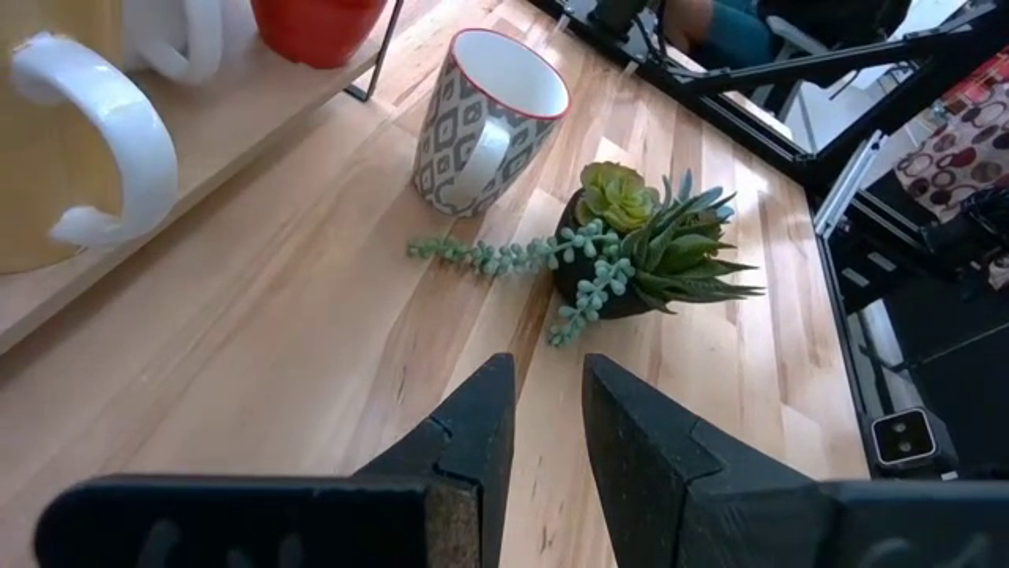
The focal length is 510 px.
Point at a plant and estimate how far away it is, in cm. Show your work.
Pixel: (618, 202)
Edges: (585, 191), (658, 206)
Apparent size = √((658 − 585)² + (206 − 191)²) = 75 px
Actual size ≈ 5.2 cm
Distance from the camera = focal length × actual size / apparent size = 510 × 5.2 / 75 = 35.4 cm
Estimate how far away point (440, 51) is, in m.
0.499
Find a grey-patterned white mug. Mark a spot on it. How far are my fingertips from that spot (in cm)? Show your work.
Where the fingertips would meet: at (555, 378), depth ≈ 11.0 cm
Grey-patterned white mug: at (498, 104), depth ≈ 29.1 cm
Forward = object depth − fingertip depth = 29.1 − 11.0 = 18.1 cm
Right of the fingertips ≈ -1.5 cm
Down from the fingertips ≈ -12.4 cm
Distance = √(forward² + right² + down²) = √(18.1² + (-1.5)² + (-12.4)²) = 22.0 cm
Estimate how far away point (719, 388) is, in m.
0.402
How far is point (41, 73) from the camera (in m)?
0.125
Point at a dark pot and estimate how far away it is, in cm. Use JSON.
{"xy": [621, 306], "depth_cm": 33.7}
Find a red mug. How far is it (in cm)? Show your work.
Pixel: (312, 30)
Edges: (260, 33), (368, 33)
Apparent size = 368 − 260 = 108 px
Actual size ≈ 6.6 cm
Distance from the camera = focal length × actual size / apparent size = 510 × 6.6 / 108 = 31.2 cm
